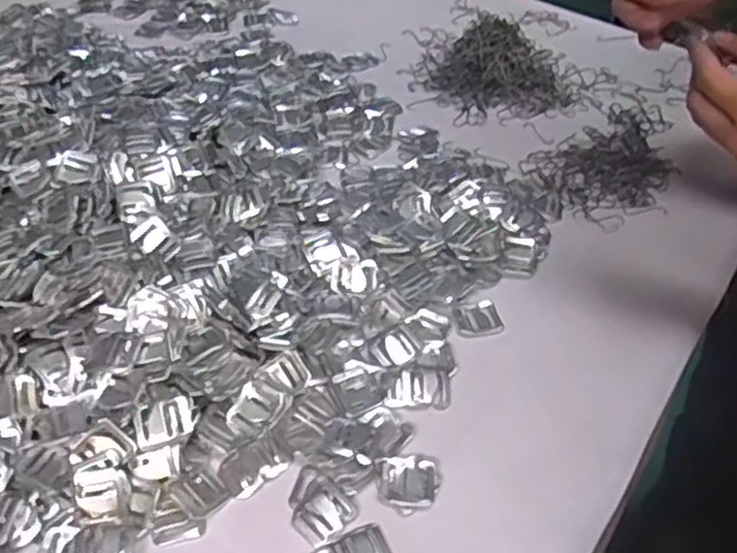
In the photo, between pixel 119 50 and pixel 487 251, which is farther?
pixel 119 50

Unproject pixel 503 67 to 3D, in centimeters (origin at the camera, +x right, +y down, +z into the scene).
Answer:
(13.7, -21.2, 75.3)

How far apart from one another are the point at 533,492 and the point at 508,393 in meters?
0.07

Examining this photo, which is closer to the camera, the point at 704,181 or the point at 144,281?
the point at 144,281

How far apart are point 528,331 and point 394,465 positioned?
159 millimetres

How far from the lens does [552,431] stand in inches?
20.48

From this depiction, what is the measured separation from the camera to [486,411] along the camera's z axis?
1.716ft

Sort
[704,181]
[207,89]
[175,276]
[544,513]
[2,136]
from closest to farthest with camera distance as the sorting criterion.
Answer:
[544,513], [175,276], [2,136], [704,181], [207,89]

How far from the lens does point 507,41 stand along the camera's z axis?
29.59 inches

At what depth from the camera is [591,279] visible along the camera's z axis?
60.9cm

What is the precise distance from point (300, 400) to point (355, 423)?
42 mm

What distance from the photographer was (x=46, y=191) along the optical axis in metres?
0.57

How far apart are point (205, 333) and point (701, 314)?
373mm

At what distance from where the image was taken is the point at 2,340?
494 millimetres

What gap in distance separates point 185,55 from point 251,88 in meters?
0.09

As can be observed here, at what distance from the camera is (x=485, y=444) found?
506 mm

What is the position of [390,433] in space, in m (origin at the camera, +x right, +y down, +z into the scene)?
(0.015, 0.105, 0.497)

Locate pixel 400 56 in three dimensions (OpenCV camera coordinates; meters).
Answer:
(0.034, -0.240, 0.810)

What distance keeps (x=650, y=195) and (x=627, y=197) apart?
0.070 feet

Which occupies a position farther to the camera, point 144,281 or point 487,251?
point 487,251

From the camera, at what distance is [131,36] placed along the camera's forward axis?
82.4 cm

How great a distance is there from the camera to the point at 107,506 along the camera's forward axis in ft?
1.48

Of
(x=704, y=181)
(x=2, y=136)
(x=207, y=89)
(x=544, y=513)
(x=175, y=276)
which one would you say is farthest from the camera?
(x=207, y=89)
